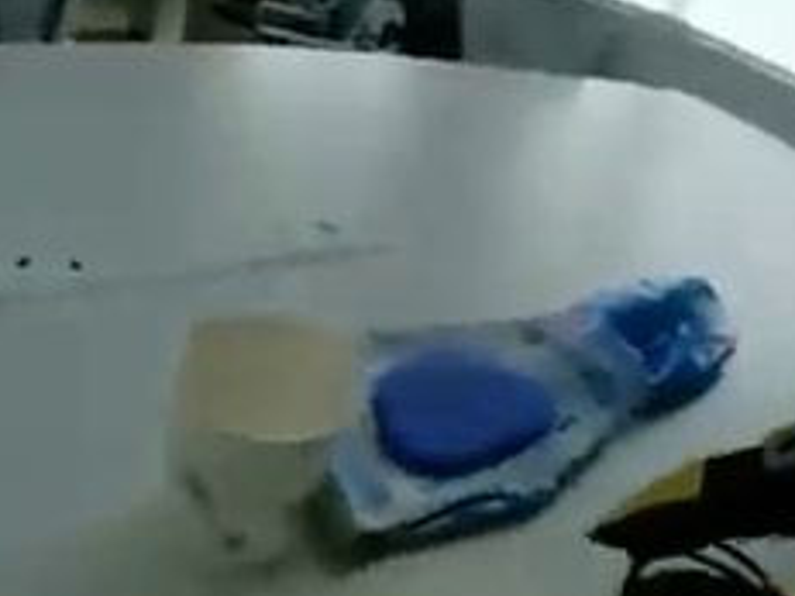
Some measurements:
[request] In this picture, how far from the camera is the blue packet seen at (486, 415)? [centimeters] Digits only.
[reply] 34.9
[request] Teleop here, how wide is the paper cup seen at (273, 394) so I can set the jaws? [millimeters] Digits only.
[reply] 54
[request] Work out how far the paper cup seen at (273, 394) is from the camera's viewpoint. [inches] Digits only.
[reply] 9.8
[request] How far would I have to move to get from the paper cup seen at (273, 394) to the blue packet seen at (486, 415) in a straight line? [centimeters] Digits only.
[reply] 13.8
